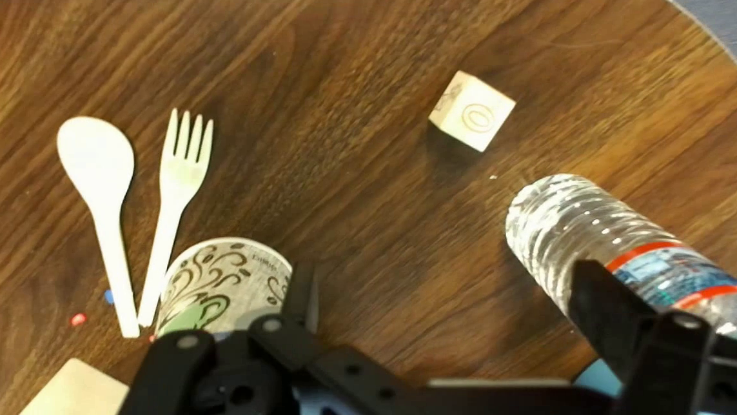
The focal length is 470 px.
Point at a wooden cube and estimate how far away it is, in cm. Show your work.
Pixel: (472, 111)
Opposite edges: (442, 93), (499, 129)
Apparent size = √((499 - 442)² + (129 - 93)²) = 67 px
Real size ≈ 3.7 cm
Distance = focal length · real size / apparent size = 470 · 3.7 / 67 = 26.0 cm
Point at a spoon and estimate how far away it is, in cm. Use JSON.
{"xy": [97, 157], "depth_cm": 25.7}
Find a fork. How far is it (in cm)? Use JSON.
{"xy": [182, 169], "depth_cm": 26.9}
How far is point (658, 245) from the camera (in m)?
0.208
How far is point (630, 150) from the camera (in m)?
0.296
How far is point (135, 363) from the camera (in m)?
0.328
